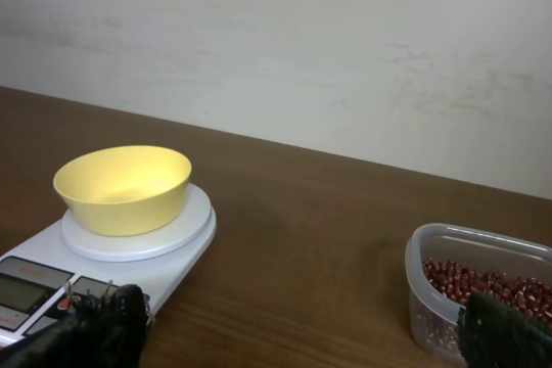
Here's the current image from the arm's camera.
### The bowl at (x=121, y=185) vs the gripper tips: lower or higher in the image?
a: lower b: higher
b

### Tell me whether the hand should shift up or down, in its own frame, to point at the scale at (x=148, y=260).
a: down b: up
a

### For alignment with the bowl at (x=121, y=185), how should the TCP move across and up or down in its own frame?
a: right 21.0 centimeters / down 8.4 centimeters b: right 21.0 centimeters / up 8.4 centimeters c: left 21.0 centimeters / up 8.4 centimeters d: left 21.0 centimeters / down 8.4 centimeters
d

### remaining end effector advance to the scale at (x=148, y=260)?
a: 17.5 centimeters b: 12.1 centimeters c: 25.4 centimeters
a

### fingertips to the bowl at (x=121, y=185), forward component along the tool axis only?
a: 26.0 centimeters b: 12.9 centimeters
a

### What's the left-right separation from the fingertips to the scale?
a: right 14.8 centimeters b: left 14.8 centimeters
b

